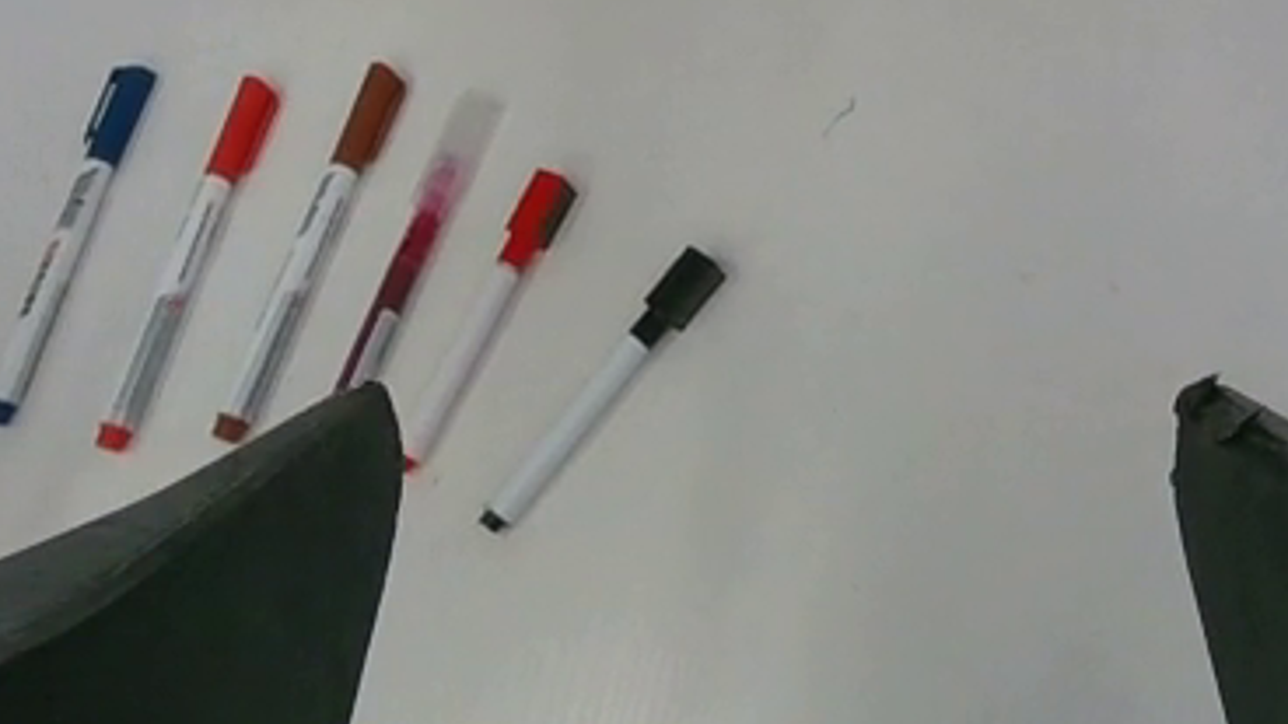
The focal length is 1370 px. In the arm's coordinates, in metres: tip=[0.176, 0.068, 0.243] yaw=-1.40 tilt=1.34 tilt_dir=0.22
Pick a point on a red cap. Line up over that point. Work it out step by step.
Red cap: pixel (250, 120)
Spot straight below the gripper: (990, 695)
Offset right in the image ≈ -0.248 m
Offset up in the image ≈ 0.203 m
Image right, in the arm's axes = (cos(yaw), sin(yaw)) = (cos(-1.40), sin(-1.40)) = (0.170, -0.985)
Image up, in the arm's axes = (-sin(yaw), cos(yaw)) = (0.985, 0.170)
Move = offset right × image right + offset up × image up = -0.248 × (0.170, -0.985) + 0.203 × (0.985, 0.170) = (0.158, 0.279) m
New position = tip + move = (0.176, 0.068) + (0.158, 0.279) = (0.334, 0.347) m
Length of the move = √(0.158² + 0.279²) = 0.321 m
Lined up before moving (within 0.02 m)? 0.321 ≥ 0.02, so no
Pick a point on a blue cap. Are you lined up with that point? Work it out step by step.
Blue cap: pixel (124, 96)
Spot straight below the gripper: (990, 695)
Offset right in the image ≈ -0.303 m
Offset up in the image ≈ 0.220 m
Image right, in the arm's axes = (cos(yaw), sin(yaw)) = (cos(-1.40), sin(-1.40)) = (0.170, -0.985)
Image up, in the arm's axes = (-sin(yaw), cos(yaw)) = (0.985, 0.170)
Move = offset right × image right + offset up × image up = -0.303 × (0.170, -0.985) + 0.220 × (0.985, 0.170) = (0.165, 0.336) m
New position = tip + move = (0.176, 0.068) + (0.165, 0.336) = (0.341, 0.404) m
Length of the move = √(0.165² + 0.336²) = 0.374 m
Lined up (within 0.02 m)? 0.374 ≥ 0.02, so no
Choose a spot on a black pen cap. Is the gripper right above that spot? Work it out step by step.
Black pen cap: pixel (684, 288)
Spot straight below the gripper: (990, 695)
Offset right in the image ≈ -0.085 m
Offset up in the image ≈ 0.121 m
Image right, in the arm's axes = (cos(yaw), sin(yaw)) = (cos(-1.40), sin(-1.40)) = (0.170, -0.985)
Image up, in the arm's axes = (-sin(yaw), cos(yaw)) = (0.985, 0.170)
Move = offset right × image right + offset up × image up = -0.085 × (0.170, -0.985) + 0.121 × (0.985, 0.170) = (0.105, 0.104) m
New position = tip + move = (0.176, 0.068) + (0.105, 0.104) = (0.281, 0.172) m
Length of the move = √(0.105² + 0.104²) = 0.148 m
Lined up (within 0.02 m)? 0.148 ≥ 0.02, so no
